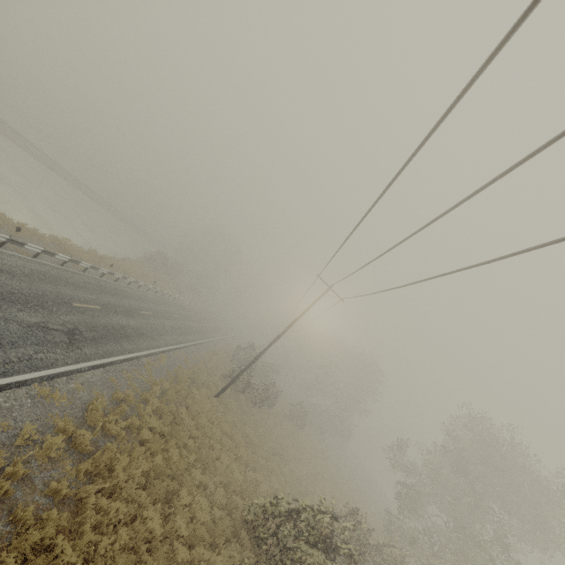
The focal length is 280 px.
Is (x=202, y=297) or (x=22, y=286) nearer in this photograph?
(x=22, y=286)

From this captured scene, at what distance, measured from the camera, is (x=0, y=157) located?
93.0 feet

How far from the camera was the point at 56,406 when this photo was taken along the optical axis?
29.5 feet

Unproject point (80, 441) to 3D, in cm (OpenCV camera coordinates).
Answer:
(-593, 468, 830)

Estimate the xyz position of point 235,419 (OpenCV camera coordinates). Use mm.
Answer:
(-3247, 9438, 19422)

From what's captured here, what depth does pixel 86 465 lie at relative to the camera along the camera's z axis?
7.94m

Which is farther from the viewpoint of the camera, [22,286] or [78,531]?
[22,286]

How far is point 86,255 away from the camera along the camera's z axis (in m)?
21.5

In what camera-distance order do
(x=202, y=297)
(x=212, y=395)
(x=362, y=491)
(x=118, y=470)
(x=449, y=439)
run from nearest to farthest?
(x=118, y=470), (x=212, y=395), (x=449, y=439), (x=362, y=491), (x=202, y=297)

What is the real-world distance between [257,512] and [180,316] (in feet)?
75.8

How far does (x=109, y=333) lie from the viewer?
15.0 m

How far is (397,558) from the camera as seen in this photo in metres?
15.8

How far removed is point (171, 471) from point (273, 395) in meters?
20.4

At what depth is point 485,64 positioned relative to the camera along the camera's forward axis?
3.43 m

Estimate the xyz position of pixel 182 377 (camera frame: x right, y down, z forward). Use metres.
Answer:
(-6.26, 5.93, 17.66)

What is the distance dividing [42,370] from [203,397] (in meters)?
10.4

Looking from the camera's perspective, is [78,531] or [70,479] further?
[70,479]

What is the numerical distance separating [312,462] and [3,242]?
2895cm

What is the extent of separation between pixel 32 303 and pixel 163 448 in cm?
807

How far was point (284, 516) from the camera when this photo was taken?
11609 millimetres

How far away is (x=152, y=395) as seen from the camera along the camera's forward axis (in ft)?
43.7

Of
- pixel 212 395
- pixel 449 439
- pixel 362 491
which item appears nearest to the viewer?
pixel 212 395
